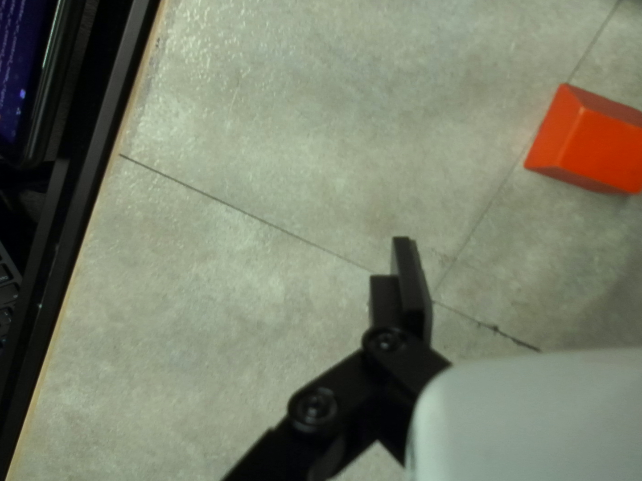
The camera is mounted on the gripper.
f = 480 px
Is the red block @ (x=597, y=140) in front of the surface at (x=442, y=248), as seen from the camera? Reply YES or NO.
YES.
Is the surface at (x=55, y=403) in front of the surface at (x=536, y=321), as seen from the camera? Reply YES or NO.
NO.
Is the surface at (x=483, y=286) in front of the surface at (x=414, y=323), as seen from the camera? Reply YES or NO.
NO.
Is the surface at (x=546, y=198) in front of the surface at (x=594, y=181), as seen from the camera? Reply YES or NO.
NO.
